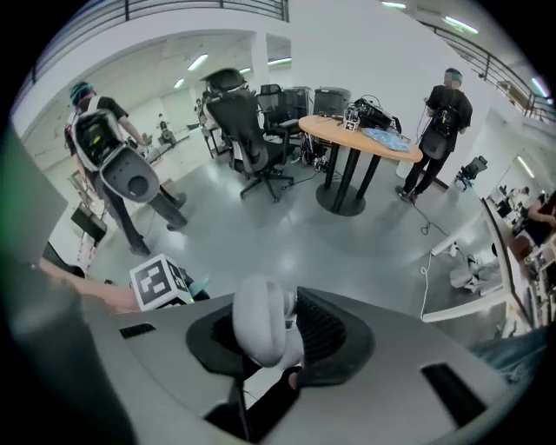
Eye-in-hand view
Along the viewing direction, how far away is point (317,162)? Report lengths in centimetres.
About 173.4cm
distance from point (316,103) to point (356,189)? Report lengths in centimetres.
About 181.0cm
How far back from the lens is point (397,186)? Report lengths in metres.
About 1.539m
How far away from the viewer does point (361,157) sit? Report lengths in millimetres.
About 2062mm
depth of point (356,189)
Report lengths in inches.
About 59.9in
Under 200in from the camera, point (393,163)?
Yep
